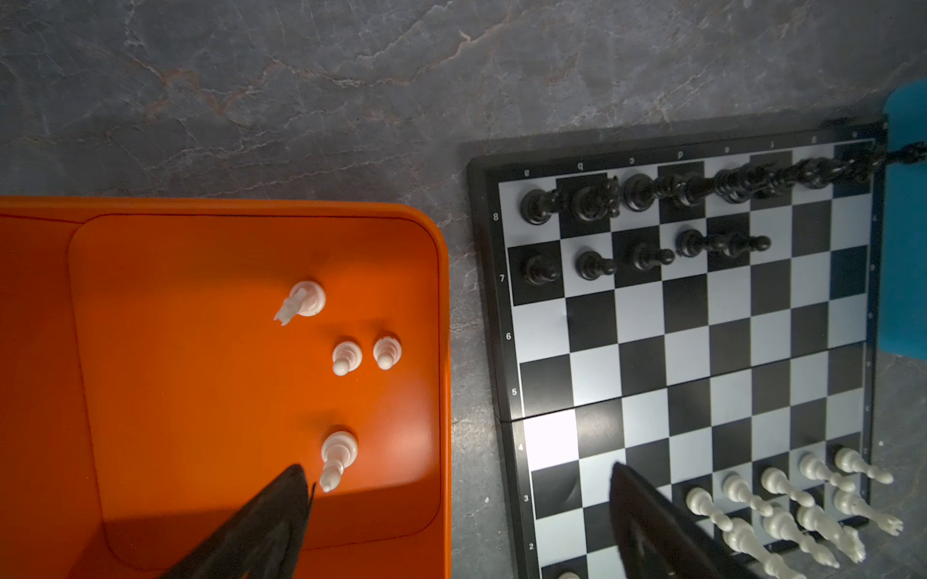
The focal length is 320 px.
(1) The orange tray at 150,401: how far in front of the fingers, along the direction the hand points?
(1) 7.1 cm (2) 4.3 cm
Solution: (1)
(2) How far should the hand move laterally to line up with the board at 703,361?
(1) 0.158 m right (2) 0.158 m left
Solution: (1)
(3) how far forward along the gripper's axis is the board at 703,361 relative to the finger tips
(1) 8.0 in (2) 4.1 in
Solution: (2)
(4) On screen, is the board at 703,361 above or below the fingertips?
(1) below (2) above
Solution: (2)
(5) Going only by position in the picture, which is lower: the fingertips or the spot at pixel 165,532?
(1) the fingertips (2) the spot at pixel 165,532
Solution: (2)
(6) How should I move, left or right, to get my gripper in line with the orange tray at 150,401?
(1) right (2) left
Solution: (2)
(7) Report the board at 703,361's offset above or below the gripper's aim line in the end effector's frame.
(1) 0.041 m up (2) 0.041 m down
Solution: (2)
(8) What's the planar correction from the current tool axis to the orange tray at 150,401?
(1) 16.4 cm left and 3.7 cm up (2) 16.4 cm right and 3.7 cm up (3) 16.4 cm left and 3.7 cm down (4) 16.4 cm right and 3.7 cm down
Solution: (3)
